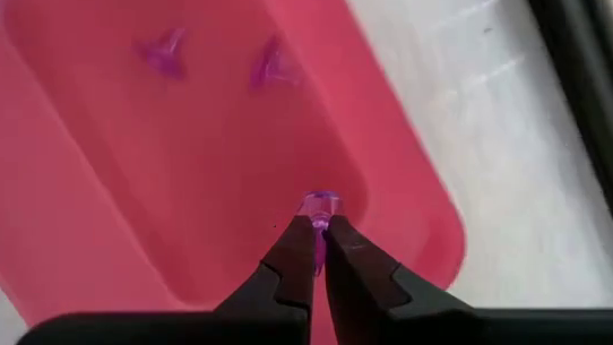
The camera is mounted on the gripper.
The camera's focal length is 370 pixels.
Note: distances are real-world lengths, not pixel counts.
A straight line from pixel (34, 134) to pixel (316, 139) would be 125 mm long.
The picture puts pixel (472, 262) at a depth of 183 mm.
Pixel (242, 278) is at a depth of 172 mm.
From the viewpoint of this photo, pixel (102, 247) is 163 mm away.
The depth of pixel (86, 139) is 161 mm.
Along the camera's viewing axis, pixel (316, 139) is 167 mm out.
